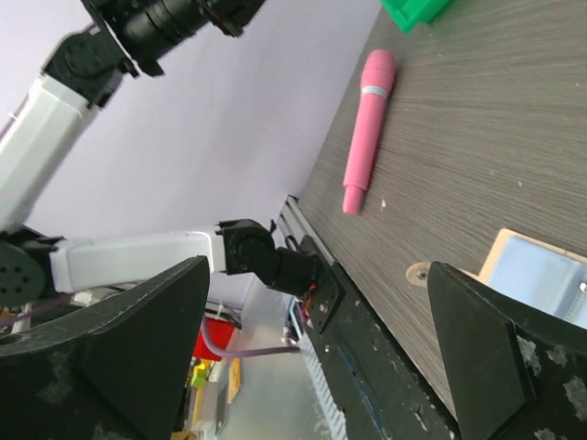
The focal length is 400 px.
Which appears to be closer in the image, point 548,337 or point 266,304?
point 548,337

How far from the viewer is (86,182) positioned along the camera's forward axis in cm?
75.9

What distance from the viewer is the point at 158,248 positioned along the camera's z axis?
49.7 cm

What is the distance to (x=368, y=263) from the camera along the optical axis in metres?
0.466

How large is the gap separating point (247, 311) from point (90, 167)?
0.415 meters

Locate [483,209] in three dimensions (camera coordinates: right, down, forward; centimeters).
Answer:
(15.6, -0.9, 31.8)

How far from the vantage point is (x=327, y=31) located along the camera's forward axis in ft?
2.457

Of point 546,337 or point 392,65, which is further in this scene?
point 392,65

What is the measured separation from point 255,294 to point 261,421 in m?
0.288

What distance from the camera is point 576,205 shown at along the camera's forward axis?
24.1cm

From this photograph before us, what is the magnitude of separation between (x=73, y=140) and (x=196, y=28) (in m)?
0.187

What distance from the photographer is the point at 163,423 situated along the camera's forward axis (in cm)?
10.9

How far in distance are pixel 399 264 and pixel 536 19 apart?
25.1 cm

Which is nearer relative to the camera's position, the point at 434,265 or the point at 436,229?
the point at 434,265

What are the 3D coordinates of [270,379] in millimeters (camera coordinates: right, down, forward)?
(-34, 248, 625)

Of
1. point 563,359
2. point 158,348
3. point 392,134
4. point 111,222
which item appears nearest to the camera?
point 563,359

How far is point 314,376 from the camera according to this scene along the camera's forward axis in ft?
1.616

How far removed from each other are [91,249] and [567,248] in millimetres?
470

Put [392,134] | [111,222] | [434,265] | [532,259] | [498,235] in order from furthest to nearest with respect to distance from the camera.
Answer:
1. [111,222]
2. [392,134]
3. [498,235]
4. [532,259]
5. [434,265]

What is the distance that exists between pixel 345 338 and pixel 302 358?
0.109 metres

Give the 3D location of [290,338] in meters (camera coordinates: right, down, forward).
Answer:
(-0.004, 0.175, 0.595)

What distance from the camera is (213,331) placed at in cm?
91.2

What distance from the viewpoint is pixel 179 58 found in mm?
721
